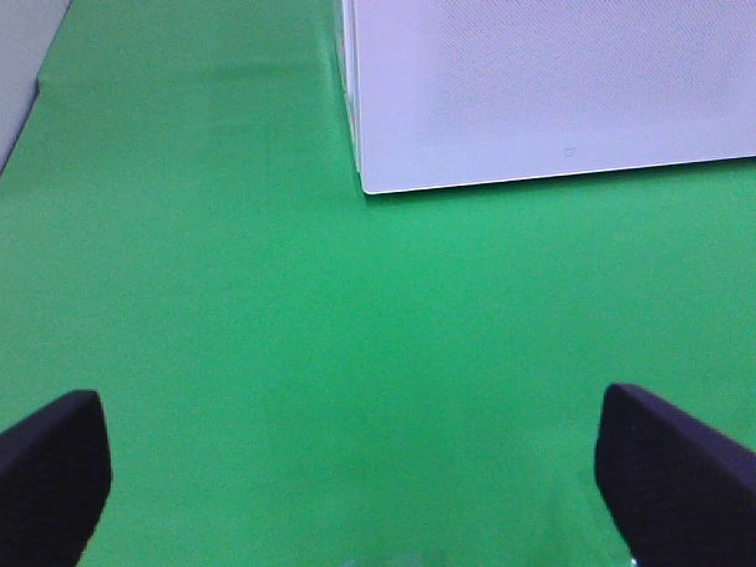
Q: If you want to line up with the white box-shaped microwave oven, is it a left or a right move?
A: Right
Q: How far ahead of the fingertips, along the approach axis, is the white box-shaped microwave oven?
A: Approximately 387 mm
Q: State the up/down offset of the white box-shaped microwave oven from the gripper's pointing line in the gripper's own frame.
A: Up: 33 mm
